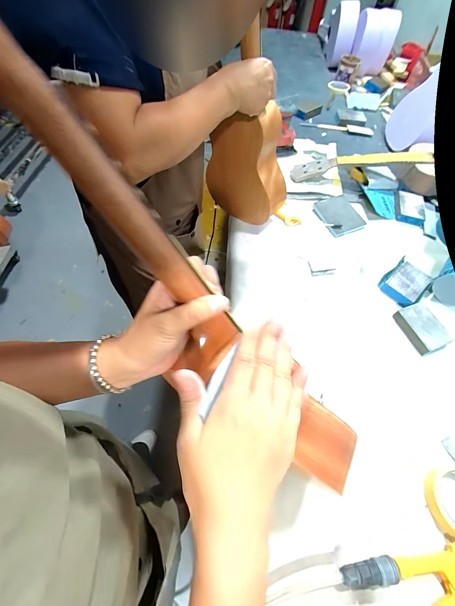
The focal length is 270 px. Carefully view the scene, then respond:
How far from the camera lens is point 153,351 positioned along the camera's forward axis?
229mm

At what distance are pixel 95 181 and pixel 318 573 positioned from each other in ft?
1.722

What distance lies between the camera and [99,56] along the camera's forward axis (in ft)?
1.087

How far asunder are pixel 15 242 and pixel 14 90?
185.7cm

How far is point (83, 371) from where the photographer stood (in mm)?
255

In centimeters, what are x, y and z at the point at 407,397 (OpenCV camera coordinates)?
(33.7, 17.7, 51.1)

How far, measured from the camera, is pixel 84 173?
6.04 inches

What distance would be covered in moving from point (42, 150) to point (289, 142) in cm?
174.5

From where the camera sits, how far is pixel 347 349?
55.4 cm

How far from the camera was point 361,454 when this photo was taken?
46.1 centimetres

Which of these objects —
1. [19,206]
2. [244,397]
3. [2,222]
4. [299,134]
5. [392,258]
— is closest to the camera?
[244,397]

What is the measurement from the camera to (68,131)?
13.5 centimetres

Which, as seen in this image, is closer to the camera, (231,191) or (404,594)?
(404,594)

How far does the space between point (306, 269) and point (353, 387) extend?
27.3 centimetres

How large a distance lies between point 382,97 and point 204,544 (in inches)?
55.94

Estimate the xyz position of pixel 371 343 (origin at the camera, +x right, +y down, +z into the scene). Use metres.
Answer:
(0.297, 0.083, 0.563)

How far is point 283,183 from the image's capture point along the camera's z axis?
2.097 ft

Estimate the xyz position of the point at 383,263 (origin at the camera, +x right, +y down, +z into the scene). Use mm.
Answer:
(377, -94, 656)

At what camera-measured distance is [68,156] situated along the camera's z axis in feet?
0.476

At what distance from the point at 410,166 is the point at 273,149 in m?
0.452

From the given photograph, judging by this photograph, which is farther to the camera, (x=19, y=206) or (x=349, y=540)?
(x=19, y=206)

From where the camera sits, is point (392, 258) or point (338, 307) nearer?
point (338, 307)

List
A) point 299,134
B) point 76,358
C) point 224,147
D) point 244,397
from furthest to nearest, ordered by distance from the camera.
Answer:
1. point 299,134
2. point 224,147
3. point 76,358
4. point 244,397
